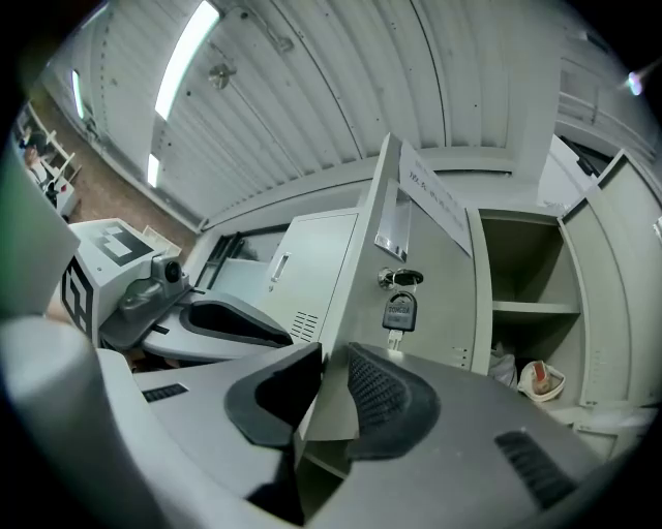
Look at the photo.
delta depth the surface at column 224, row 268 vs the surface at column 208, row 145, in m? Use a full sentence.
The surface at column 224, row 268 sits deeper in the scene than the surface at column 208, row 145, by 1.10 m.

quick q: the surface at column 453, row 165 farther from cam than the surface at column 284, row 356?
Yep

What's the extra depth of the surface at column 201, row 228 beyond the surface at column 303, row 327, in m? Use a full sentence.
The surface at column 201, row 228 is more remote from the camera than the surface at column 303, row 327 by 3.16 m.

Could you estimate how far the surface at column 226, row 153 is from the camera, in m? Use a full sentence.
Looking through the camera, the surface at column 226, row 153 is about 1.52 m away.

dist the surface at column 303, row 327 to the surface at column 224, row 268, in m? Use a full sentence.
The distance from the surface at column 303, row 327 to the surface at column 224, row 268 is 2.87 m.

